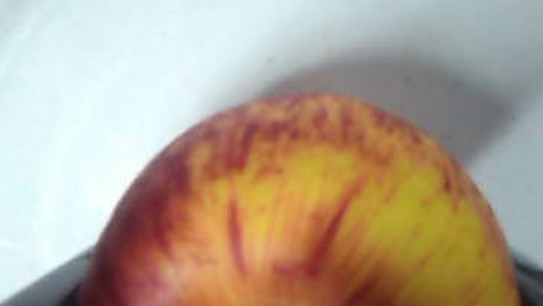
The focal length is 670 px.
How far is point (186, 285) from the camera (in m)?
0.082
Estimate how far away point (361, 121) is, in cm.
9.3
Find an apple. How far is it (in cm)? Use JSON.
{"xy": [301, 266], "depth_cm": 8.1}
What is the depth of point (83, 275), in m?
0.106
